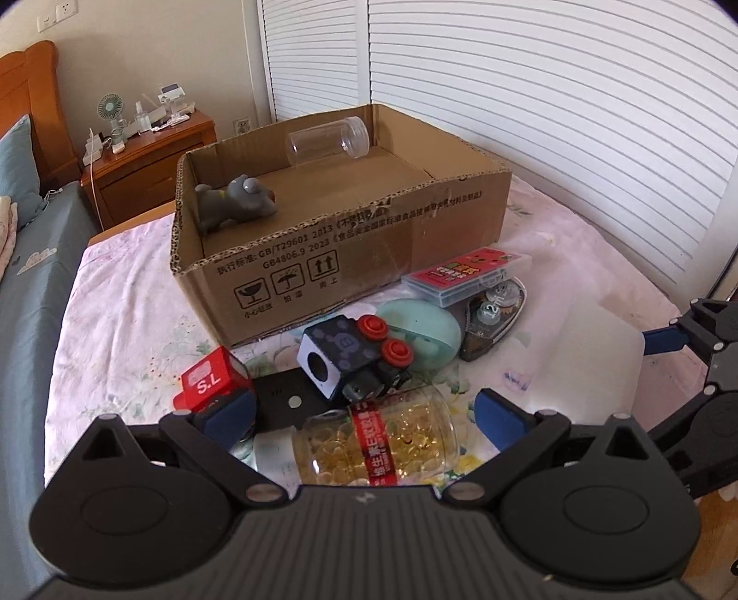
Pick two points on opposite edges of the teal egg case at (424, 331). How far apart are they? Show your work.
Physical size: about 5.2 cm
Edges: (404, 298), (446, 365)
Apparent size = sqrt((446 - 404)^2 + (365 - 298)^2) = 79 px
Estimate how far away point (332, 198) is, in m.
0.32
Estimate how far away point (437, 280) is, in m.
0.23
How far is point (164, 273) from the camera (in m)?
0.29
